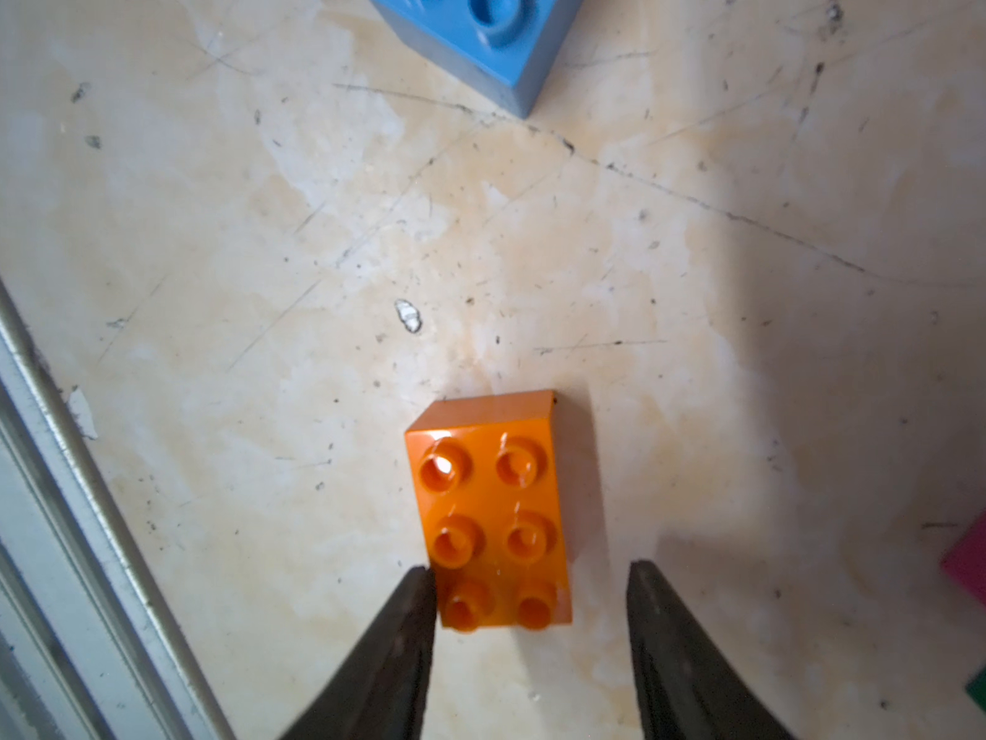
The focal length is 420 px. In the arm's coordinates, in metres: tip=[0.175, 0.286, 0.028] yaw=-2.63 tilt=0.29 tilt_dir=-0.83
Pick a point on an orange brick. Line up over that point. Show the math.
Orange brick: pixel (493, 509)
Where the gripper would land: (526, 603)
Error right in the picture ~ -0.007 m
Error up in the picture ~ 0.021 m
Picture right, in the arm's axes = (cos(yaw), sin(yaw)) = (cos(-2.63), sin(-2.63)) = (-0.872, -0.490)
Picture up, in the arm's axes = (-sin(yaw), cos(yaw)) = (0.490, -0.872)
Move = error right * picture right + error up * picture up = -0.007 * (-0.872, -0.490) + 0.021 * (0.490, -0.872) = (0.016, -0.015) m
Goal = tip + move = (0.175, 0.286) + (0.016, -0.015) = (0.191, 0.271) m
Length of the move = sqrt(0.016**2 + (-0.015)**2) = 0.022 m
Lined up before the move (within 0.02 m)? 0.022 >= 0.02, so no
